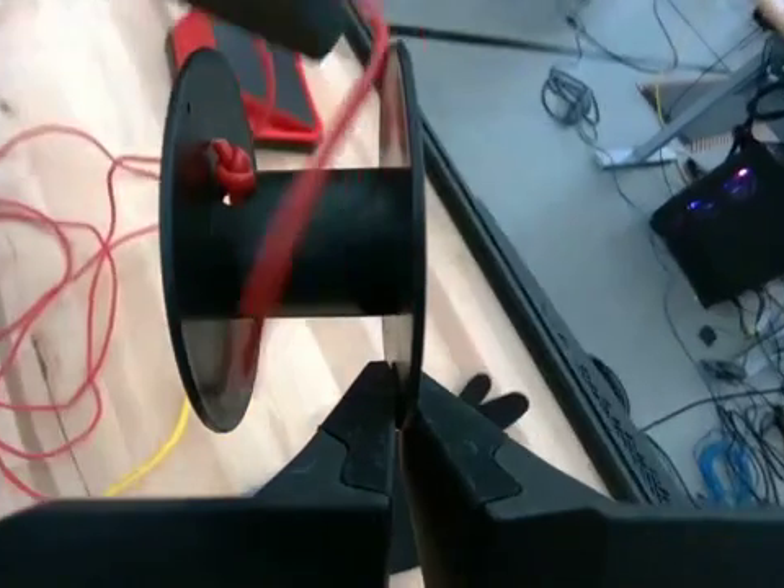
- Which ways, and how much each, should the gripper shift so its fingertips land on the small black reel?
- Estimate: 0.9 cm to the left, 2.5 cm up and 0.3 cm back.
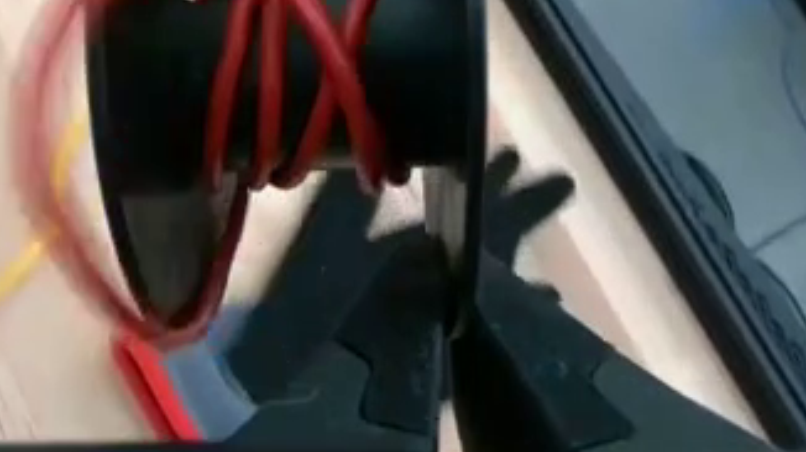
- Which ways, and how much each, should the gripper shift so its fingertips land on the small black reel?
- Estimate: 0.3 cm to the left, 3.3 cm up and 0.1 cm back.
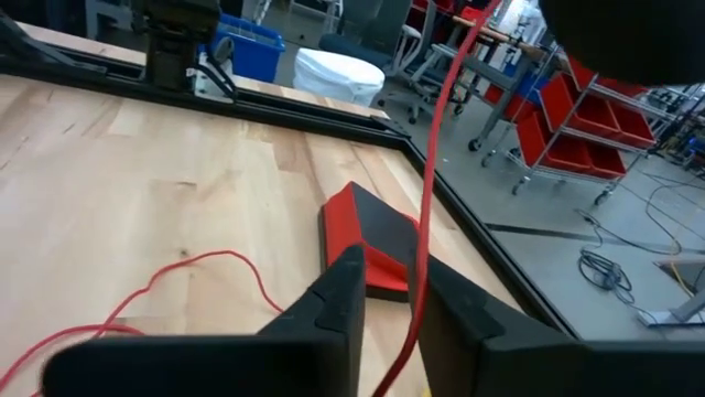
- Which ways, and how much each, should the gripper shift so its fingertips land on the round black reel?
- Estimate: 6.3 cm to the right, 6.5 cm up and 0.0 cm back.
